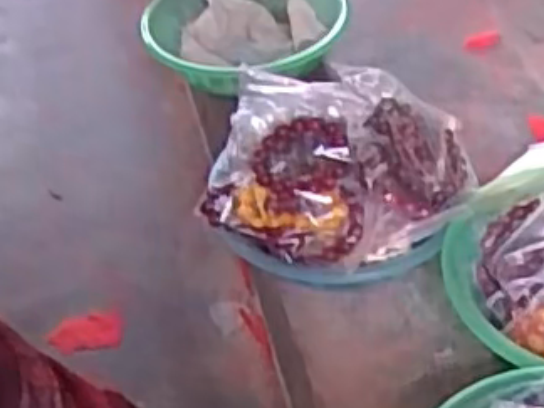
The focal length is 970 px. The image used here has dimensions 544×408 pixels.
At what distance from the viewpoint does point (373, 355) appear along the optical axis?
834 millimetres

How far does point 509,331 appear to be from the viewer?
76.4cm

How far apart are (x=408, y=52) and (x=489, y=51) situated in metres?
0.100

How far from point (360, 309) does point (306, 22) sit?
0.443 meters

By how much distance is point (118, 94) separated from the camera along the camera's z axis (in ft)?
5.115

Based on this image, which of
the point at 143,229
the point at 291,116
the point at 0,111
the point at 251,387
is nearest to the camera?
the point at 291,116

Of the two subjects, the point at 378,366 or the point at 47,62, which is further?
the point at 47,62

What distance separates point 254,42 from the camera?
3.838 ft

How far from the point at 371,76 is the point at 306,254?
17.0 cm

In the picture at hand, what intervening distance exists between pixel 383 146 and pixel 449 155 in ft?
0.204

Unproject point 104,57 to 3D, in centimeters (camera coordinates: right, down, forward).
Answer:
(-27.3, -24.0, 159.9)

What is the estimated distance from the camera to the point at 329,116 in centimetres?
88.3

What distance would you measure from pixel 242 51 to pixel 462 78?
0.267 metres

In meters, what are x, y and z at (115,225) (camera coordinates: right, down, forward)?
(-0.211, 0.029, 1.319)

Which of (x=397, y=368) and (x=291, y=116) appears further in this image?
(x=291, y=116)

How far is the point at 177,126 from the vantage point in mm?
1468

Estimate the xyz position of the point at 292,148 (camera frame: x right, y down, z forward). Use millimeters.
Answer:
(19, -50, 878)

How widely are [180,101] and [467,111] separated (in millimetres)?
551

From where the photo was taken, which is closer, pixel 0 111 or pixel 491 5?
pixel 491 5

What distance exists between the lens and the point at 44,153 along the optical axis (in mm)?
1449

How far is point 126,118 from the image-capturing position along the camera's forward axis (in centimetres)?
151.5

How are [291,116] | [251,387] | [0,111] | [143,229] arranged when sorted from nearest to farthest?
[291,116], [251,387], [143,229], [0,111]

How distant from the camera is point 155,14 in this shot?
1.239m
